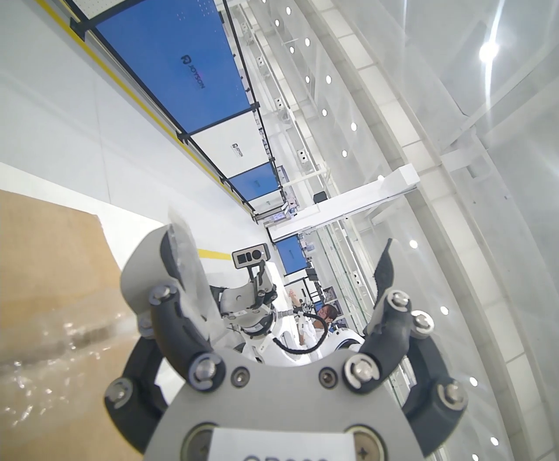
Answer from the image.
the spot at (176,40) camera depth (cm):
175
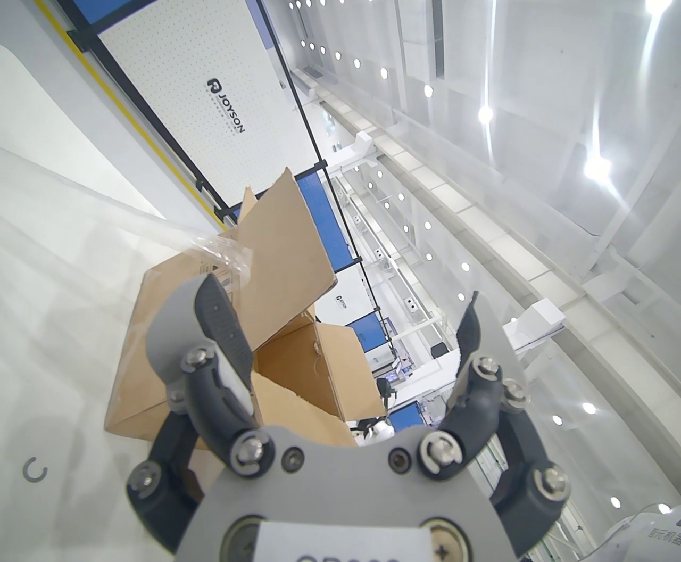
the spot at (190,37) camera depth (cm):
157
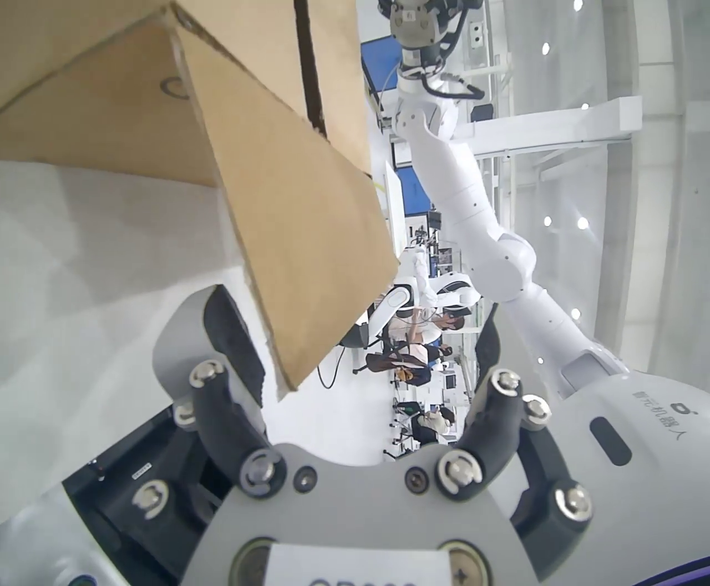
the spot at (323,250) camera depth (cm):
14
